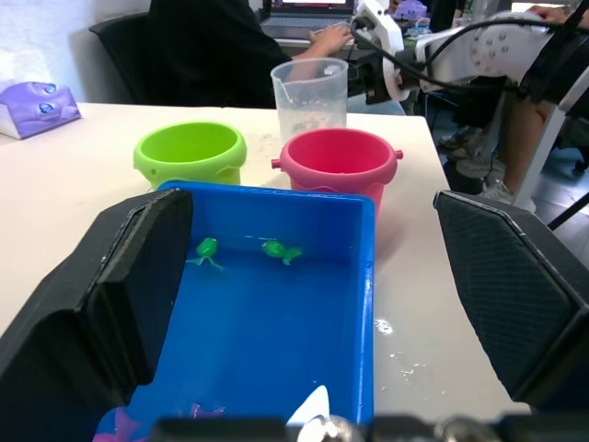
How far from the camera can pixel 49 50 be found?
2.602 feet

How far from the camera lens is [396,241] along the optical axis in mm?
381

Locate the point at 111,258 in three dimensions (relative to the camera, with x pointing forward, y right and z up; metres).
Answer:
(0.062, -0.032, -0.007)

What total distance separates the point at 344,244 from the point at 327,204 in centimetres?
4.2

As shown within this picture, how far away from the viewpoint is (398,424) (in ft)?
0.15

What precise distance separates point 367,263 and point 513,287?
193 millimetres

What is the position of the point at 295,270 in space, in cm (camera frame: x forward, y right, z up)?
(33.9, 0.0, -4.8)

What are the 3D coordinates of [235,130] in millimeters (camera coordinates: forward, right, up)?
(425, -72, 104)

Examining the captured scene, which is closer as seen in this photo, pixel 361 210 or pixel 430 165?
pixel 361 210

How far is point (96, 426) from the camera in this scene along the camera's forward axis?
0.06 meters

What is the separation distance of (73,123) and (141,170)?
48.1cm

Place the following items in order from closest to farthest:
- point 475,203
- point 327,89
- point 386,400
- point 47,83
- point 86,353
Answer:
point 86,353
point 475,203
point 386,400
point 327,89
point 47,83

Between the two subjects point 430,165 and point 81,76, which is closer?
point 430,165

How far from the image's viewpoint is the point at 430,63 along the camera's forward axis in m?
0.42

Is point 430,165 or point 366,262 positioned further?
point 430,165

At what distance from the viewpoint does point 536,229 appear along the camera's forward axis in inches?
2.69

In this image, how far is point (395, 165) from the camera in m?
0.36

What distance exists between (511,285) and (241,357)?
233mm

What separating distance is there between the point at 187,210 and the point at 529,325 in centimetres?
7.8

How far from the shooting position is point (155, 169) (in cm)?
36.6

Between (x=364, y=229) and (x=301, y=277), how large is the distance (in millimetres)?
78

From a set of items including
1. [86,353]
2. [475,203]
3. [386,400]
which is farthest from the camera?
[386,400]

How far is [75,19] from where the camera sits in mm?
854
